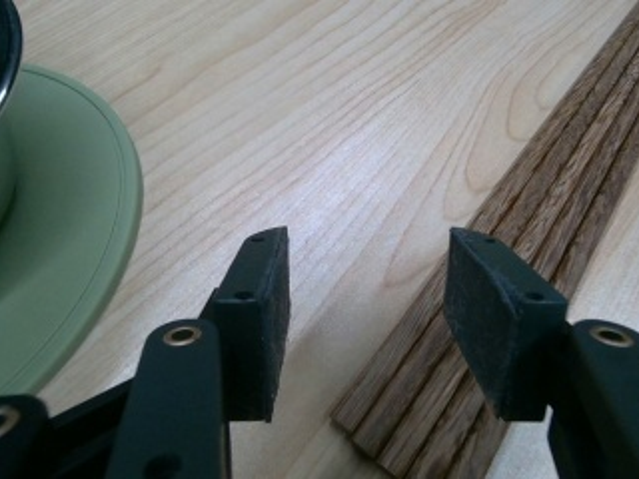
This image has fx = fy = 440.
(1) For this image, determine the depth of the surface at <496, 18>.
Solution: 192mm
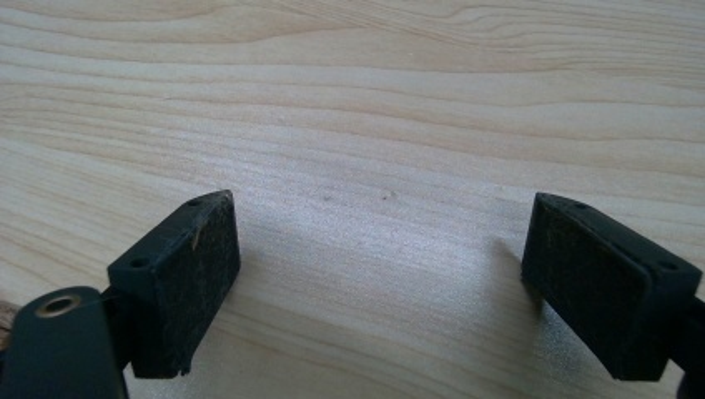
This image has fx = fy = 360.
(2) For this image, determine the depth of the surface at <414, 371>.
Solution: 89mm
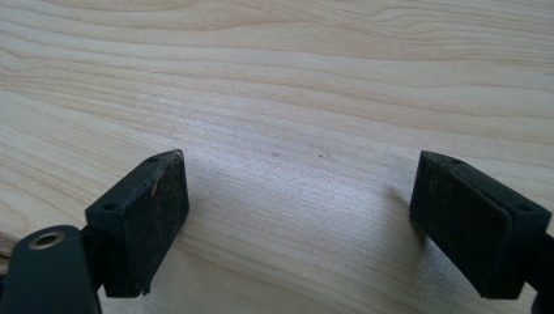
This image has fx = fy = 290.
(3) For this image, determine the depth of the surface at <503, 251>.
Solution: 61mm
